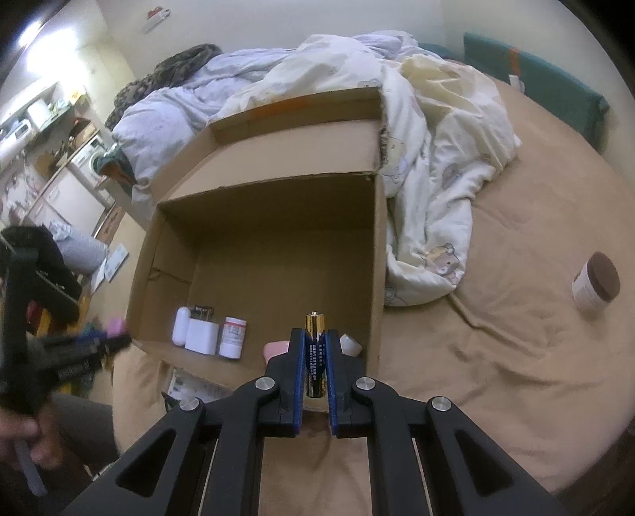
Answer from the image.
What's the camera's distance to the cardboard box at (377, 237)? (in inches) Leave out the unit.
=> 6.6
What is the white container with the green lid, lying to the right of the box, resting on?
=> Its lid is brown, not green, and it is resting on the tan bed sheet.
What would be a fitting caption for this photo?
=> A gripper holds a battery in front of an open cardboard box on a bed.
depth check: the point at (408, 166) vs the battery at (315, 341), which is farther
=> point at (408, 166)
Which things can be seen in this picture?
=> In view are a gripper holding a battery, an open cardboard box with small containers inside, rumpled bedding, a brown-lidded white container and a kitchen area with a washing machine.
